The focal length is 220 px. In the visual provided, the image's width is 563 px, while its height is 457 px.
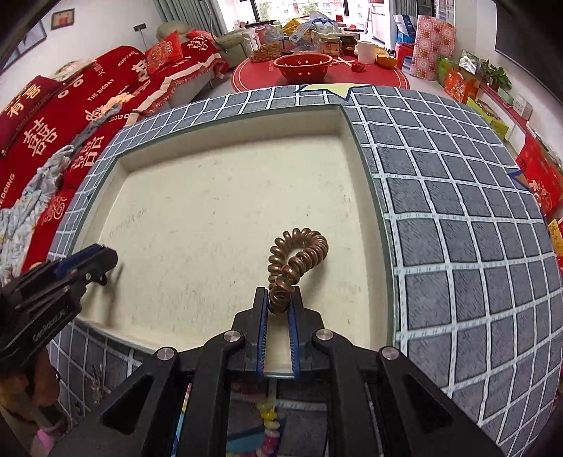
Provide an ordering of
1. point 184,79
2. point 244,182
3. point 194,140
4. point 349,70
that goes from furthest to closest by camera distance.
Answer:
point 184,79, point 349,70, point 194,140, point 244,182

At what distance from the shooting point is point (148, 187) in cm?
21.4

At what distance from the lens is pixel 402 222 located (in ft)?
0.465

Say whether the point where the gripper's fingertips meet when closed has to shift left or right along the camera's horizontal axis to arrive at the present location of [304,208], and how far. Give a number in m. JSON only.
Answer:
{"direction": "right", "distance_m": 0.020}

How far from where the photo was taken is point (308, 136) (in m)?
0.191

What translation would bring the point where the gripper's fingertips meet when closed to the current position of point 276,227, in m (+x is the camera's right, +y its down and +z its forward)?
(0.000, -0.046, 0.026)

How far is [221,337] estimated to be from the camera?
73 millimetres

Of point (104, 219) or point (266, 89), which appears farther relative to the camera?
point (266, 89)

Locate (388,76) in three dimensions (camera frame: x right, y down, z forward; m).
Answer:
(0.389, -0.562, 0.506)

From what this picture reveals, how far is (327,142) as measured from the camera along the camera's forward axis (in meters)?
0.185

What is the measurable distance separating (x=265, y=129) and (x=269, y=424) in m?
0.239

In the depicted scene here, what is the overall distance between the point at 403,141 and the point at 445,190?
0.071 metres

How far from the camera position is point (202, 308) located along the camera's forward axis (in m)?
0.137

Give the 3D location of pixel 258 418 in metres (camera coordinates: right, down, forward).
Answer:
(-0.010, 0.109, 0.099)

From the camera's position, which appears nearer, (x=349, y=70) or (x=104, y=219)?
(x=104, y=219)

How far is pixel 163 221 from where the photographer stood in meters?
0.182

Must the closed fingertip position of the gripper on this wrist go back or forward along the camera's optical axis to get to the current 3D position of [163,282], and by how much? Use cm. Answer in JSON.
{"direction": "forward", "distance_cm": 2.3}

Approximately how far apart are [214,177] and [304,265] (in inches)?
5.14

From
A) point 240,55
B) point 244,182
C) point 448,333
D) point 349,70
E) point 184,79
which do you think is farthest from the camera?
point 240,55

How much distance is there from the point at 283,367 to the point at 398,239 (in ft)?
0.375

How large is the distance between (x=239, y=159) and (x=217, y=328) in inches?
6.05

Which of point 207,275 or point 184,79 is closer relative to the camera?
point 207,275

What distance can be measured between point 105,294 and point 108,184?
0.148 m

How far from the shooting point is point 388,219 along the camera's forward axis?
0.479 ft

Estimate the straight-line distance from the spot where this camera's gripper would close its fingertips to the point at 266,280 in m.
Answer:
0.016

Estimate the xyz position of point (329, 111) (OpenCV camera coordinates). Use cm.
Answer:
(5.0, -11.9, 17.1)

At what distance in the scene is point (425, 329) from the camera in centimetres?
10.5
